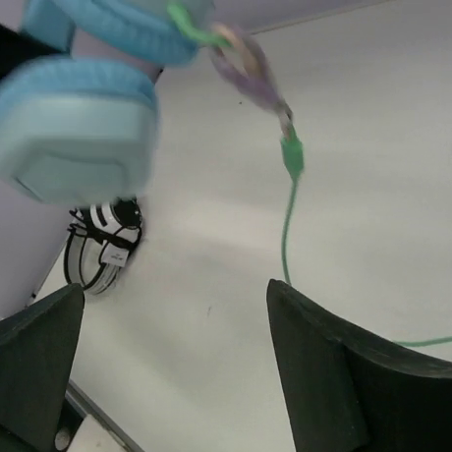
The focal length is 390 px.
Question: A scanner reads this picture one horizontal line at a time, beginning with the top line. Which of the headphones at pixel (74, 120) or the ear cup at pixel (138, 27) does it reach first?
Answer: the ear cup

Question: Hit the ear cup at pixel (138, 27) sideways toward the nearest side edge of the frame. Which way is that, right or left?
Answer: left

